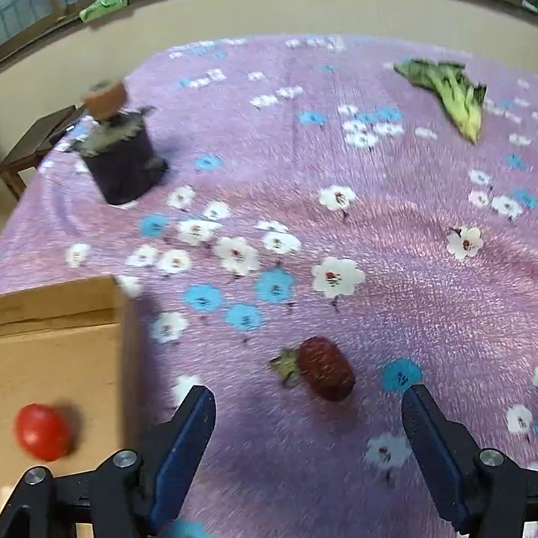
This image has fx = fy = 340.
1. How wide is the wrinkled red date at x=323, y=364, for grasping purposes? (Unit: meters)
approximately 0.02 meters
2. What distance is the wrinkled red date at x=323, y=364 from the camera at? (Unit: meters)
approximately 0.15 meters
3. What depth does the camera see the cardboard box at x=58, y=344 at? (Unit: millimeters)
approximately 161 millimeters
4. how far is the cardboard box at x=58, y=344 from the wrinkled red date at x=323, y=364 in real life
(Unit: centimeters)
approximately 16 centimeters
